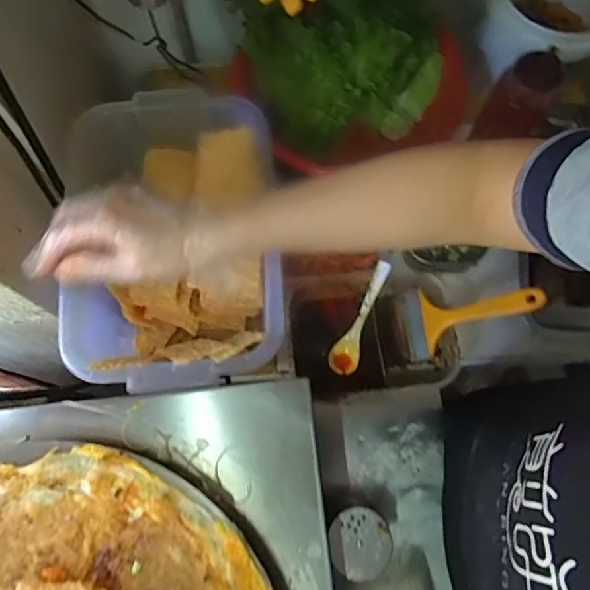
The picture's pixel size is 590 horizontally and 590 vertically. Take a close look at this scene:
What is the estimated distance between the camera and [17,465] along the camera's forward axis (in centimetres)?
40.0

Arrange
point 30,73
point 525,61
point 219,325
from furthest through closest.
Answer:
point 30,73 → point 219,325 → point 525,61

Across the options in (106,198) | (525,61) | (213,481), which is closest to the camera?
(106,198)

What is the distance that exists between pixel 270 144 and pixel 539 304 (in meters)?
0.35

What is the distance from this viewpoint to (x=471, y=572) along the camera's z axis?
0.41m

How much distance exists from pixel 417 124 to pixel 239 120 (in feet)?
0.88

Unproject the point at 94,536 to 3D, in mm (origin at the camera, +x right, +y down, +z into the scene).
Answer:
(-153, 184, 388)

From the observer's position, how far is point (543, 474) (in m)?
0.28

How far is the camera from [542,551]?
27.6 cm

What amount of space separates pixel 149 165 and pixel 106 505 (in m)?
0.39

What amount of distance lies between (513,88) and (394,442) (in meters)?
0.41

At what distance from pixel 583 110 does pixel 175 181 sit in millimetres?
585

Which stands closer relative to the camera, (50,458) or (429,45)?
(50,458)

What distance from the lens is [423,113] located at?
0.70 m

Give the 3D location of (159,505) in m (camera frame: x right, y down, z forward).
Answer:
(-0.105, 0.162, 0.394)

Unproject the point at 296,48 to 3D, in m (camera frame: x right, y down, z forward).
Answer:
(0.002, -0.304, 0.630)

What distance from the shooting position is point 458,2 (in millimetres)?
707

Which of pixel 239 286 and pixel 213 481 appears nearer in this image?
pixel 213 481

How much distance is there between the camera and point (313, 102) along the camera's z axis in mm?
672

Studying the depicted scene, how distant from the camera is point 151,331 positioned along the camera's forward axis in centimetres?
65.5

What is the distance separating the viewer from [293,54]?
2.086 ft

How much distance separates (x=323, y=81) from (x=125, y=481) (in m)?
0.52

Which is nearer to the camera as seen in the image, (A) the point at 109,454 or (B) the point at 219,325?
(A) the point at 109,454
